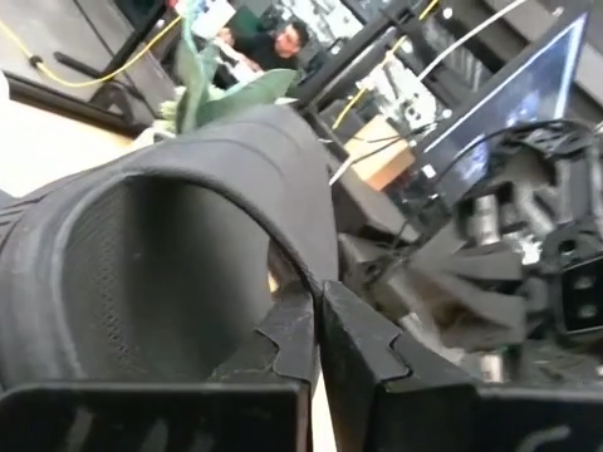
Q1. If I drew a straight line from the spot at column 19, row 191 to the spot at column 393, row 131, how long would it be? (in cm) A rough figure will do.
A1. They're about 93 centimeters apart.

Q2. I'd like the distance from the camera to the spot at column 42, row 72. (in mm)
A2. That's 2264 millimeters.

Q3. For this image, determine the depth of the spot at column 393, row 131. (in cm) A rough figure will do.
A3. 109 centimeters or so.

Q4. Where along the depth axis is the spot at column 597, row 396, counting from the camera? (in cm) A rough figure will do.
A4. Estimated at 4 centimeters.

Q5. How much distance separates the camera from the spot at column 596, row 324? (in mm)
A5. Estimated at 246 millimeters.

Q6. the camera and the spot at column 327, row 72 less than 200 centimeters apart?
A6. yes

